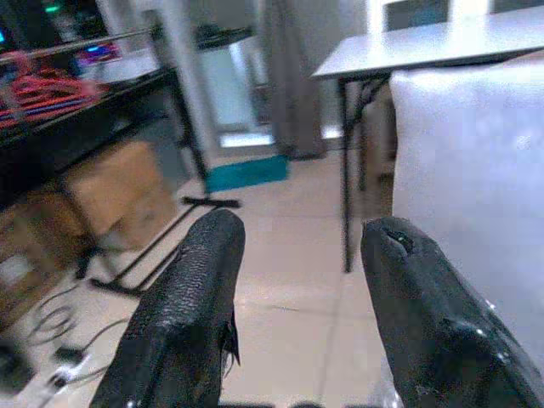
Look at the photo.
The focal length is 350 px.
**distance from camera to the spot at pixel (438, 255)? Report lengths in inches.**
2.9

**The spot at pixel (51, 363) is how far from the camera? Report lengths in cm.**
110.5

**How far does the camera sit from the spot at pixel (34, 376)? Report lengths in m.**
1.077

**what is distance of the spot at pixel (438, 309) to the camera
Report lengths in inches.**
2.4

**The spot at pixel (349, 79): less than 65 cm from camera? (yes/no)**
No

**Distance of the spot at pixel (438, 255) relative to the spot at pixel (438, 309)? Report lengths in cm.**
1.5

